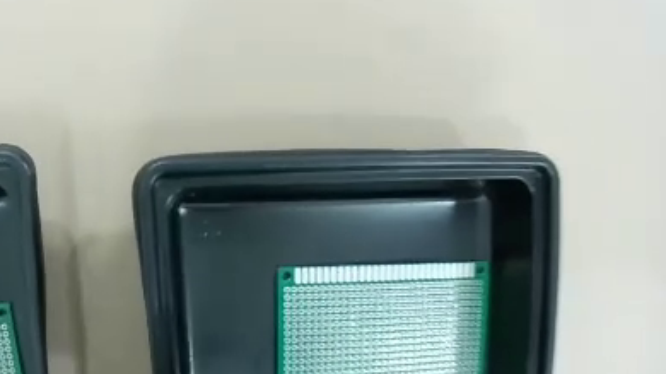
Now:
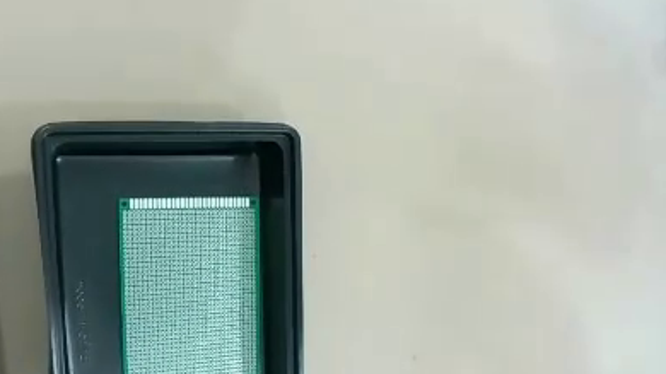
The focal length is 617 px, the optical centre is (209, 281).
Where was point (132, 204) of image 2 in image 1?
[298, 276]
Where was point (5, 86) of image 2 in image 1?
[99, 95]
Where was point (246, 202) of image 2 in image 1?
[471, 270]
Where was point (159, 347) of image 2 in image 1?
out of view
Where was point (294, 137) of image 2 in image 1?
[550, 173]
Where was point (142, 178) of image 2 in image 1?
[313, 237]
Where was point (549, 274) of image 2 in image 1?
out of view
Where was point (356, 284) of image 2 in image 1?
out of view
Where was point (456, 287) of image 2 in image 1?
out of view
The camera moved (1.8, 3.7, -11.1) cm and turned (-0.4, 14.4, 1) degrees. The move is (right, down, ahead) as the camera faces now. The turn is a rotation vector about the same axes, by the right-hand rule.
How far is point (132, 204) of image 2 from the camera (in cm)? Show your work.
Match in image 1: (298, 276)
Lens distortion: small
With the camera's turn undone = (298, 276) rotated by (0.4, -14.4, -1) degrees = (142, 272)
Shift in y = 272 − 204 = 68 px
Pixels from centre = 272 − 281 = -9 px
Depth = (focal length × move down − pixels from centre × move ahead) ÷ shift = (617 × 3.7 − (-9) × (-11.1)) ÷ 68 = (2282.9 − 99.9) ÷ 68 = 2183 ÷ 68 = 32.1 cm
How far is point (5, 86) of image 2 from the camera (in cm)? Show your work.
Match in image 1: (99, 95)
Lens distortion: too large to triangulate
Depth by eye ≈ 29.2 cm
